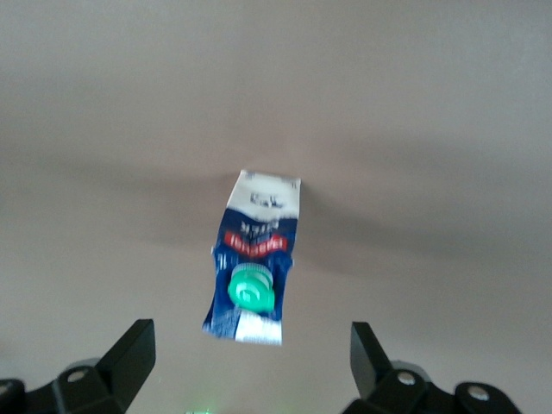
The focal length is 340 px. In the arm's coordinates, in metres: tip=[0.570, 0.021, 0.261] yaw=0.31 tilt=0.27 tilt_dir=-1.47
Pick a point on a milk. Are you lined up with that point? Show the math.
Milk: pixel (255, 258)
Where the gripper would land: (277, 186)
Gap right in the image: about -0.011 m
Gap up in the image: about -0.011 m
Image right, in the arm's axes = (cos(yaw), sin(yaw)) = (cos(0.31), sin(0.31)) = (0.952, 0.305)
Image up, in the arm's axes = (-sin(yaw), cos(yaw)) = (-0.305, 0.952)
Move = gap right * image right + gap up * image up = -0.011 * (0.952, 0.305) + (-0.011) * (-0.305, 0.952) = (-0.007, -0.014) m
Goal = tip + move = (0.570, 0.021) + (-0.007, -0.014) = (0.563, 0.007) m
Length of the move = sqrt((-0.007)^2 + (-0.014)^2) = 0.016 m
Lined up (within 0.02 m)? 0.016 < 0.02, so yes
